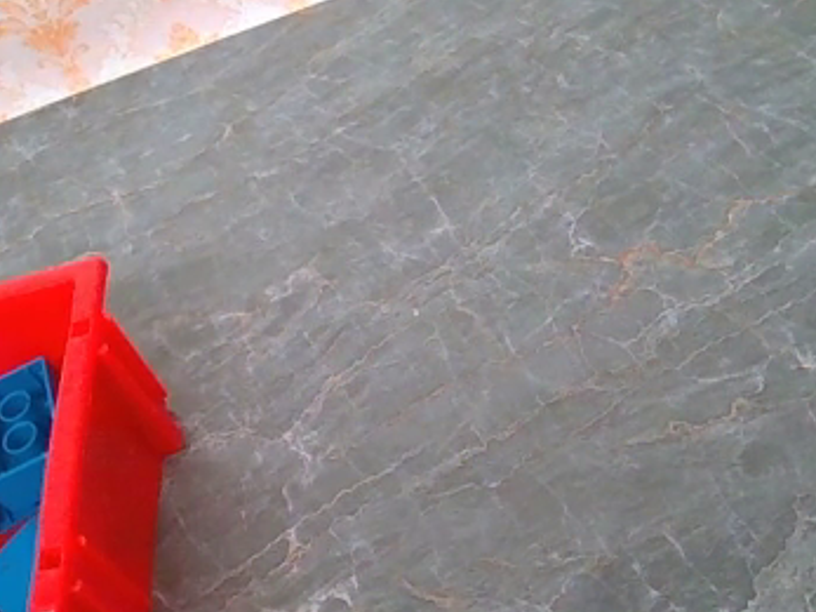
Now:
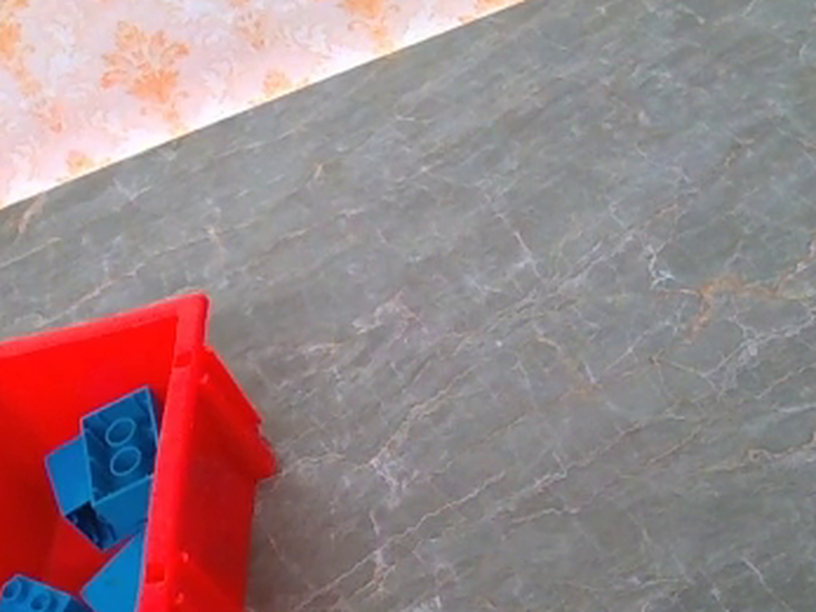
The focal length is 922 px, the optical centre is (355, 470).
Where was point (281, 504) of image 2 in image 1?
[189, 482]
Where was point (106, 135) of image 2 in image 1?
[1, 89]
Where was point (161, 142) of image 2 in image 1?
[60, 98]
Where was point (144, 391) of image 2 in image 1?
[39, 363]
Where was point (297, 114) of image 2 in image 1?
[205, 70]
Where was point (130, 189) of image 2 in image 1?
[27, 147]
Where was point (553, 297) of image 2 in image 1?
[471, 265]
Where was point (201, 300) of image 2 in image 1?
[99, 264]
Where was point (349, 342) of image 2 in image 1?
[260, 311]
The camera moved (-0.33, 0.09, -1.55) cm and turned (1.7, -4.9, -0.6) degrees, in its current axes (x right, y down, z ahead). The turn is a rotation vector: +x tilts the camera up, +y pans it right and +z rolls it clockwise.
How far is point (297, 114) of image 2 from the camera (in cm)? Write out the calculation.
In image 1: (205, 70)
Lens distortion: small
With the camera's turn undone = (205, 70) rotated by (-1.7, 4.9, 0.6) degrees = (290, 105)
Disparity in y = 105 - 114 = -9 px, too small to triangulate
Estimated depth ~ 54.7 cm
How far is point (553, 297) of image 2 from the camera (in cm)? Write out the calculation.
In image 1: (471, 265)
Lens distortion: small
With the camera's turn undone = (471, 265) rotated by (-1.7, 4.9, 0.6) degrees = (553, 292)
Disparity in y = 292 - 297 = -5 px, too small to triangulate
Estimated depth ~ 40.0 cm
